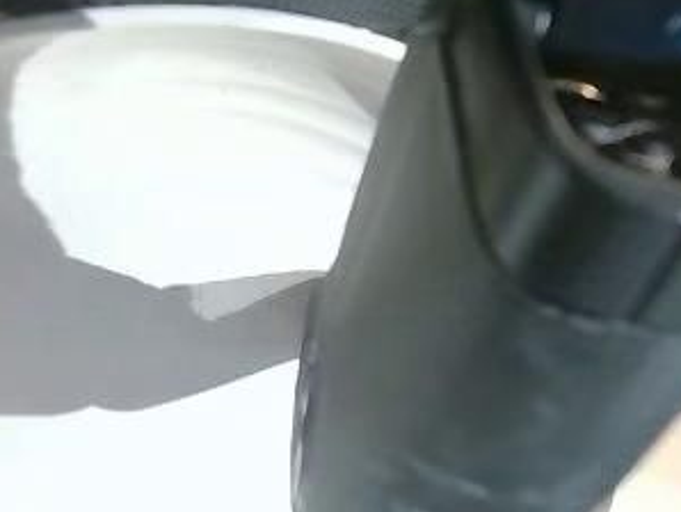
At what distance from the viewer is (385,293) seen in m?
0.06

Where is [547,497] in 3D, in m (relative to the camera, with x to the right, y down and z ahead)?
(0.018, 0.022, 0.065)

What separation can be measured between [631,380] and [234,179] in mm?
91

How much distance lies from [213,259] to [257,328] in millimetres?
19

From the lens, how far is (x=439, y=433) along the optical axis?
0.06m

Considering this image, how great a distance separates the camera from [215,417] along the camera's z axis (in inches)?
6.16

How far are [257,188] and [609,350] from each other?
9.1 centimetres

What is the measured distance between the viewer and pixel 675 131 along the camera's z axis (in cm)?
5.3

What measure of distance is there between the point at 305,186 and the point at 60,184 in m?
0.04

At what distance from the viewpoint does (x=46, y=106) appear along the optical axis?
112 millimetres

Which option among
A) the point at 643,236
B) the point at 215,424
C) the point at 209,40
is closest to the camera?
the point at 643,236

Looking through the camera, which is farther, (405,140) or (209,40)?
(209,40)

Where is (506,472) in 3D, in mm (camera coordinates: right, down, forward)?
(14, 19, 64)

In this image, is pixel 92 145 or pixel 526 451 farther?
pixel 92 145

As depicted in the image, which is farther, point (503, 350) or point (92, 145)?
point (92, 145)

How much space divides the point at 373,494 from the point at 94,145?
0.265 feet

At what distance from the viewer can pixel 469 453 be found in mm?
64

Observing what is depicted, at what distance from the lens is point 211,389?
0.15 m

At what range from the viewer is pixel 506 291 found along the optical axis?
0.05m

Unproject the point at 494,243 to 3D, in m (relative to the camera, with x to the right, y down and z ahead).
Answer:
(0.011, -0.001, 0.050)

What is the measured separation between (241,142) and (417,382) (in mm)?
77

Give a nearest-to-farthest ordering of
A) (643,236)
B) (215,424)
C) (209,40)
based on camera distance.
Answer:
1. (643,236)
2. (209,40)
3. (215,424)

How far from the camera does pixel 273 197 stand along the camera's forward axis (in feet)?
0.44
